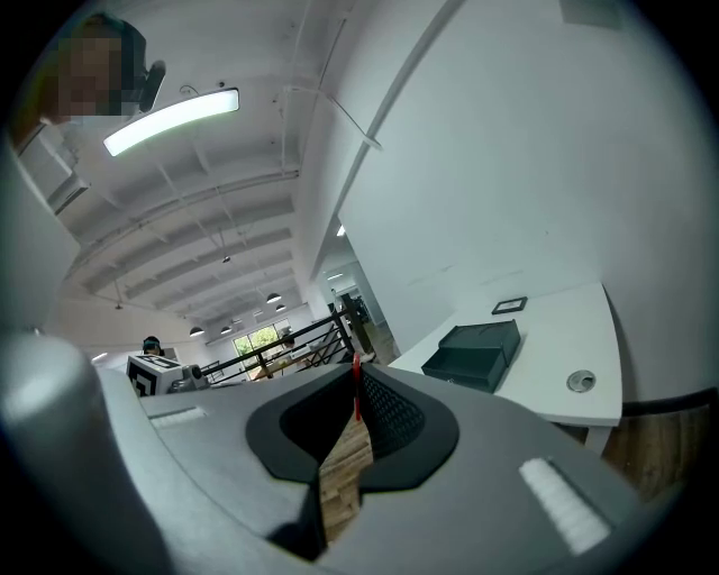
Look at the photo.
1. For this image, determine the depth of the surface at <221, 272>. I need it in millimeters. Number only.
4046
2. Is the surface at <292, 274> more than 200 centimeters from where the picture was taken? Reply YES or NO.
YES
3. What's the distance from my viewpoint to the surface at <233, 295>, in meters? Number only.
4.546
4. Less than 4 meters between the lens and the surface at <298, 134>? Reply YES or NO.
YES
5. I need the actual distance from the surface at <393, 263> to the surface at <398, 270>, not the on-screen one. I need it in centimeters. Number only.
7.0
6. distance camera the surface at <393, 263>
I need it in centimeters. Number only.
137.5
